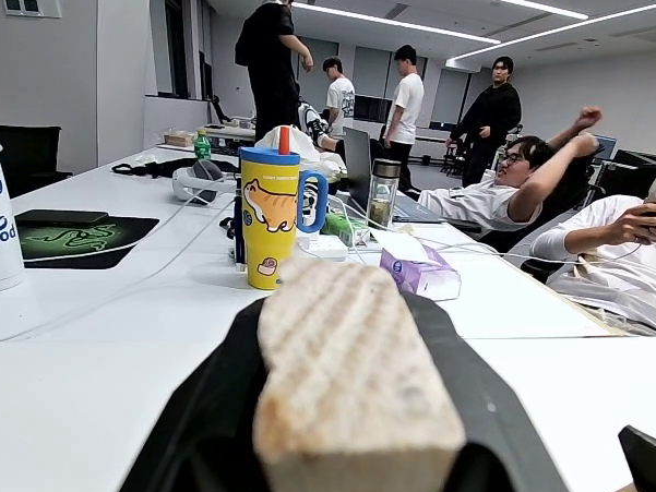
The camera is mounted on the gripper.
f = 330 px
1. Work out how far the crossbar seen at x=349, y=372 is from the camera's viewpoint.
6 cm
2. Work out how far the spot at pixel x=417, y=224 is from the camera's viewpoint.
98 cm
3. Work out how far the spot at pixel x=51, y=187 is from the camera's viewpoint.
95 cm
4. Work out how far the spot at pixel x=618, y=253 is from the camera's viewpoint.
97 cm
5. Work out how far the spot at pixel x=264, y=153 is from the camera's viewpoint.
47 cm
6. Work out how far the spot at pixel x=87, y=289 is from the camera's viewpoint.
49 cm
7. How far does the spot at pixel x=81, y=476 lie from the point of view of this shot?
24 cm
